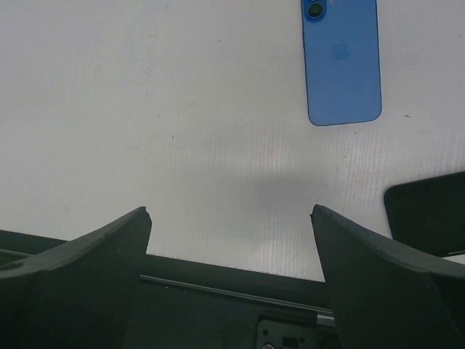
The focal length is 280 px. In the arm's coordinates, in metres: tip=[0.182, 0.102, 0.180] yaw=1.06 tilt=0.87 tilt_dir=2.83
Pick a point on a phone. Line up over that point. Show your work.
Phone: pixel (341, 50)
Going straight down, the gripper lands at: (268, 189)
Error right in the picture ~ 0.075 m
Error up in the picture ~ 0.141 m
Picture right, in the arm's axes = (cos(yaw), sin(yaw)) = (cos(1.06), sin(1.06)) = (0.489, 0.872)
Picture up, in the arm's axes = (-sin(yaw), cos(yaw)) = (-0.872, 0.489)
Move = error right * picture right + error up * picture up = 0.075 * (0.489, 0.872) + 0.141 * (-0.872, 0.489) = (-0.086, 0.134) m
Goal = tip + move = (0.182, 0.102) + (-0.086, 0.134) = (0.096, 0.236) m
Distance to move = sqrt((-0.086)**2 + 0.134**2) = 0.159 m
Already lined up (within 0.02 m)? 0.159 >= 0.02, so no
